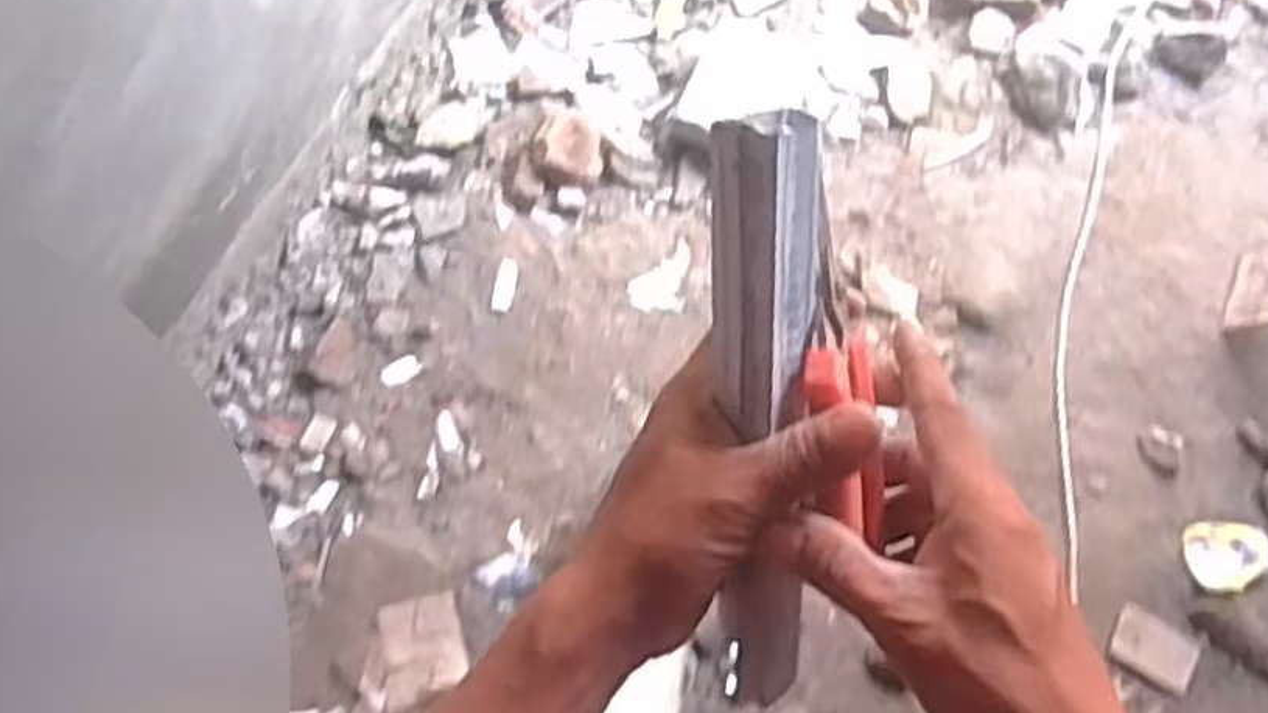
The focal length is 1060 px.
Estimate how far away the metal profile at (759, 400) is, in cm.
38.7
